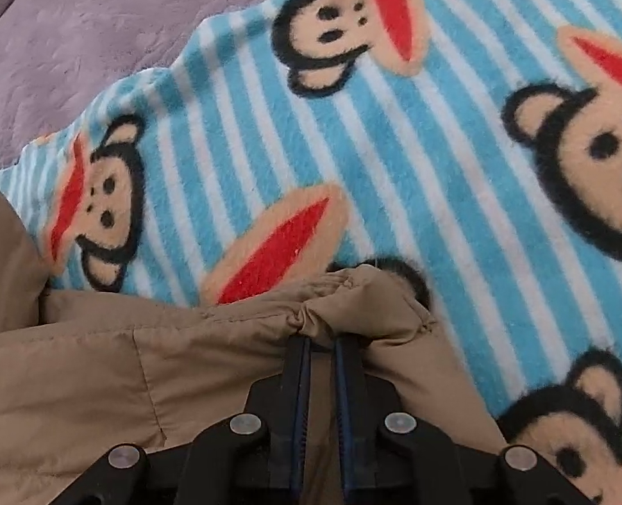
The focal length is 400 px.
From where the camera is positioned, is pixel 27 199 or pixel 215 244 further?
pixel 27 199

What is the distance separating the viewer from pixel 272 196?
0.454ft

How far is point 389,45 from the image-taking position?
0.134 metres

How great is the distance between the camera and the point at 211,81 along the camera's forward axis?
15.9cm

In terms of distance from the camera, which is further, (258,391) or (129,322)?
(129,322)

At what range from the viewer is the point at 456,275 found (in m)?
0.111

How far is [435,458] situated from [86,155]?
0.195 meters

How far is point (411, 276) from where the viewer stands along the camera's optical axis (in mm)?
116

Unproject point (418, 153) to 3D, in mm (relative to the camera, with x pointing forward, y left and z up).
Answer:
(122, -35, 32)

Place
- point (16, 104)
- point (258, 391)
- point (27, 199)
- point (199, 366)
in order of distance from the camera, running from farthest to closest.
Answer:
point (16, 104) → point (27, 199) → point (199, 366) → point (258, 391)

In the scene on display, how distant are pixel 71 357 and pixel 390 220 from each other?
0.117m

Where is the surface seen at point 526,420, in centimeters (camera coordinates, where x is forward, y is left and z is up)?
(9.4, -6.2, -4.9)

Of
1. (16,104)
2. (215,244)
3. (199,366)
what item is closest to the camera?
(199,366)

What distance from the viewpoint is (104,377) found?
11.3cm

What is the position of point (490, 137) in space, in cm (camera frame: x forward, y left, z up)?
(11.4, -5.7, 3.7)

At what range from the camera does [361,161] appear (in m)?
0.129

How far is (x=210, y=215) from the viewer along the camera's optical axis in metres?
0.144

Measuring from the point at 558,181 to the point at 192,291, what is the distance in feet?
0.427

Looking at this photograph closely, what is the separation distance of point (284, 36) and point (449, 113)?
3.20 inches

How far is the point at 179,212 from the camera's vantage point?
0.487ft

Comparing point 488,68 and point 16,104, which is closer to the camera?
point 488,68

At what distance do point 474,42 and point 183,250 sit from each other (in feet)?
0.437

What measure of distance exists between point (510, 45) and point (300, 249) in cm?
10.5
